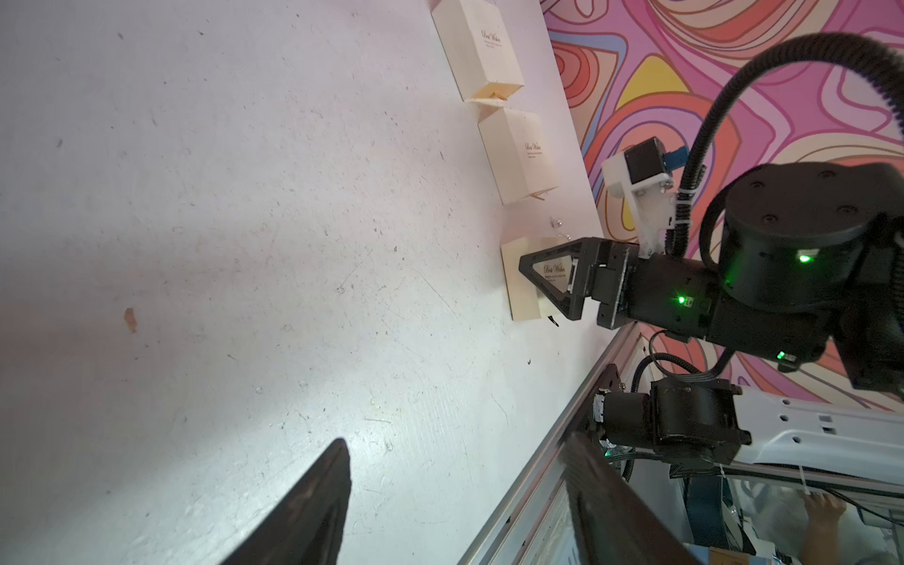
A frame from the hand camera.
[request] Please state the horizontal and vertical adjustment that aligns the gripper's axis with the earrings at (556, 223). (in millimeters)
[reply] Right: 146 millimeters, then down: 51 millimeters
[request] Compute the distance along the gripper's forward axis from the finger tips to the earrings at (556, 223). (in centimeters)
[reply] 37.3 centimeters
